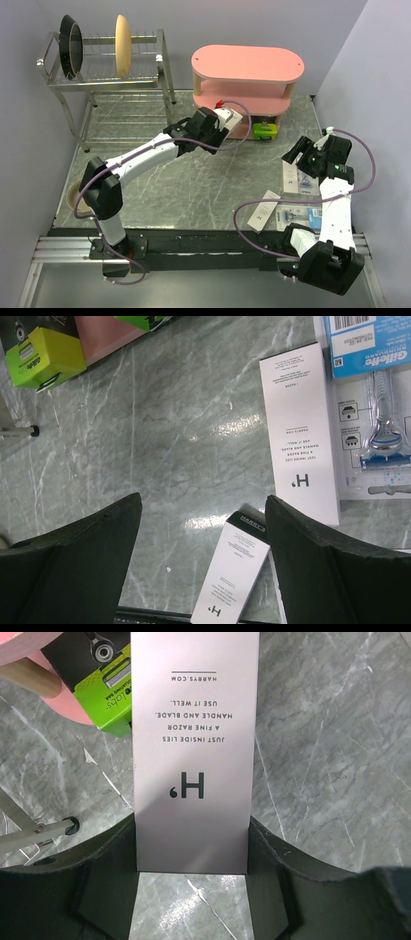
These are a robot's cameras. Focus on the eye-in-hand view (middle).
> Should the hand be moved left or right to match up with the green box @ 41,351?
left
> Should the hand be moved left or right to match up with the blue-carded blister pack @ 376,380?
right
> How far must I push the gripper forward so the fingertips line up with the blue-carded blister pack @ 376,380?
~117 mm
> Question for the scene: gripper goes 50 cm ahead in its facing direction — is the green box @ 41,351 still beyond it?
no
